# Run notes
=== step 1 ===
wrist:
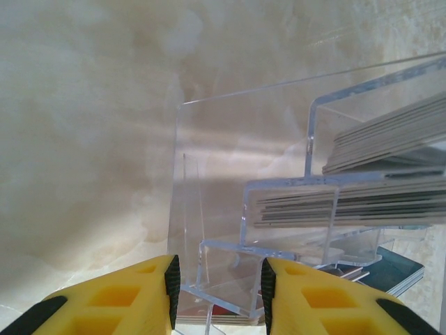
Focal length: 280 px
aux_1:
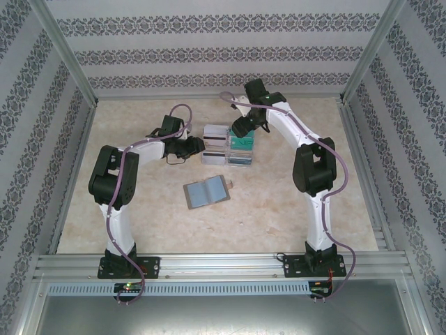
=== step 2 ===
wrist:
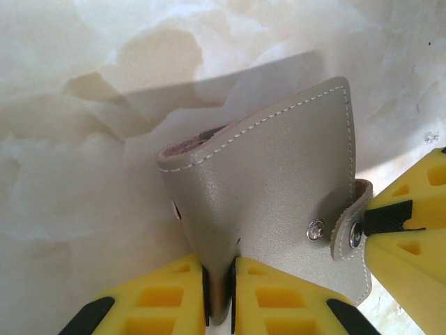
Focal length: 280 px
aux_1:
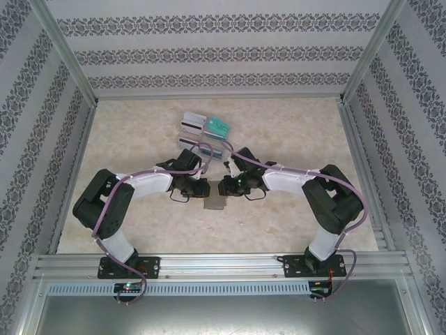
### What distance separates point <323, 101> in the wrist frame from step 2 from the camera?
The camera sees point <323, 101> in the wrist frame from step 2 at a depth of 90 mm.

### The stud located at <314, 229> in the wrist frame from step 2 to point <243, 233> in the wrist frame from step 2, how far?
Going straight from the stud located at <314, 229> in the wrist frame from step 2 to point <243, 233> in the wrist frame from step 2 covers 32 mm.

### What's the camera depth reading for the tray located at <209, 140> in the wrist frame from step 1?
The tray located at <209, 140> in the wrist frame from step 1 is at a depth of 137 mm.

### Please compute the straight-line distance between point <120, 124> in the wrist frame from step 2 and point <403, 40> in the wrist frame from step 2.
Taking depth into account, point <120, 124> in the wrist frame from step 2 and point <403, 40> in the wrist frame from step 2 are 135 mm apart.

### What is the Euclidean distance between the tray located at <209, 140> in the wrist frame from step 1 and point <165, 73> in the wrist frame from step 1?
The distance of the tray located at <209, 140> in the wrist frame from step 1 from point <165, 73> in the wrist frame from step 1 is about 38 mm.

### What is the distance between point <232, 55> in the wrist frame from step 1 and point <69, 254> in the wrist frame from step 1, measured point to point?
In the real scene, point <232, 55> in the wrist frame from step 1 and point <69, 254> in the wrist frame from step 1 are separated by 118 mm, point to point.

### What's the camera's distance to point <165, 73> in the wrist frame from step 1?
Along the camera's viewing axis, point <165, 73> in the wrist frame from step 1 is 119 mm out.

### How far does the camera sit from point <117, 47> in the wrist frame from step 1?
Looking through the camera, point <117, 47> in the wrist frame from step 1 is about 105 mm away.

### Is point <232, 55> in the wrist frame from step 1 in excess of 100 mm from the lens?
Yes

